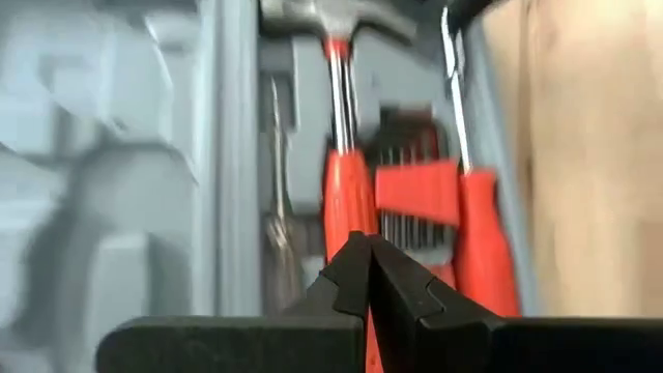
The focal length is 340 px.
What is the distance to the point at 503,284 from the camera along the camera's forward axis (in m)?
0.139

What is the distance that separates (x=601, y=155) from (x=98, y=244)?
0.265 m

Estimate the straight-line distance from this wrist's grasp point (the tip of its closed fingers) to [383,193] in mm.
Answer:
42

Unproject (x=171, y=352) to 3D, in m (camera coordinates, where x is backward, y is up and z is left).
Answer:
(-0.036, -0.018, 0.018)

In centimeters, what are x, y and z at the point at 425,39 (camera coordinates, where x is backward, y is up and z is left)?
(-16.9, 7.6, -4.6)

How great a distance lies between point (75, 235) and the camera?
136 mm

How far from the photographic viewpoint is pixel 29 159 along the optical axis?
139 mm

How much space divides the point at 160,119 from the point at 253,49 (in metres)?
0.054

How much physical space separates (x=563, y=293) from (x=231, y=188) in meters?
0.173

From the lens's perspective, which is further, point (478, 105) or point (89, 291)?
point (478, 105)

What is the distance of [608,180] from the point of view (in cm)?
19.2

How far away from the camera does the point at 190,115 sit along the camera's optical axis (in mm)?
154

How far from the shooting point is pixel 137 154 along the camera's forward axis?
5.82 inches

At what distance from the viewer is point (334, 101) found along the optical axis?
156 millimetres

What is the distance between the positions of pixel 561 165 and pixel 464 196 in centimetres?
8.2

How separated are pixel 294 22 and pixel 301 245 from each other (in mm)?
106

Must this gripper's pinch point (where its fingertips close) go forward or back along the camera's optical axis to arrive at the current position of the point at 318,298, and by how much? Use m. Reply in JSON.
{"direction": "back", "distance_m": 0.045}

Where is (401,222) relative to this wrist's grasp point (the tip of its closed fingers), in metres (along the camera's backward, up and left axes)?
(-0.035, 0.005, -0.019)

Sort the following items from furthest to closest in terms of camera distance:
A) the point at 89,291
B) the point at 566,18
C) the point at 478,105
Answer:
the point at 566,18 > the point at 478,105 > the point at 89,291

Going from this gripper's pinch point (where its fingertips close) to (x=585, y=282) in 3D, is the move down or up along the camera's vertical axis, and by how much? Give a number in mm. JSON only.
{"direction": "down", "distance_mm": 30}

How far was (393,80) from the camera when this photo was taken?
0.531 ft

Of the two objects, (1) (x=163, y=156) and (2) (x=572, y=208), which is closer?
(1) (x=163, y=156)

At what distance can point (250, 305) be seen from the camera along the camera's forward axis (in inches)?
5.33

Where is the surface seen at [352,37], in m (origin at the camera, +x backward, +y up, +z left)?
(-0.163, 0.074, -0.009)

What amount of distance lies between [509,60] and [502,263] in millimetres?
128

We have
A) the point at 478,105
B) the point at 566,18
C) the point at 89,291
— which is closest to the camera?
the point at 89,291

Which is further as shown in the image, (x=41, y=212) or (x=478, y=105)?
(x=478, y=105)
